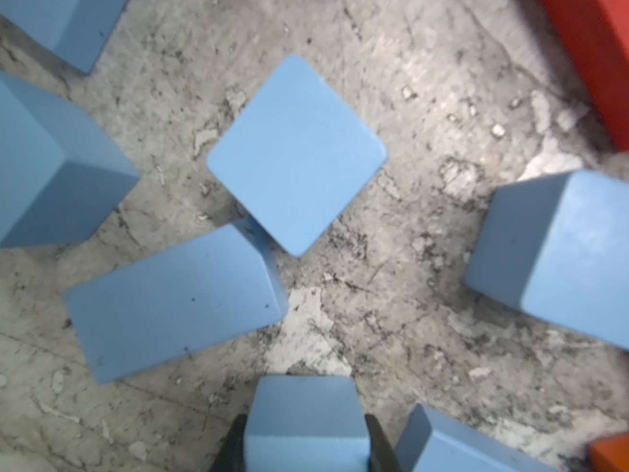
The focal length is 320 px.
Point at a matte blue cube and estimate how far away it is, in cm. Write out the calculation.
Location: (298, 154)
Endpoints: (246, 106), (345, 206)
Apparent size = sqrt((345 - 246)**2 + (206 - 106)**2) = 141 px
True size ~ 2.8 cm
Depth = focal length * true size / apparent size = 320 * 2.8 / 141 = 6.4 cm
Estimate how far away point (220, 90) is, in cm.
9.3
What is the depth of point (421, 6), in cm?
8.7
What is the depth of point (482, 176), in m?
0.090
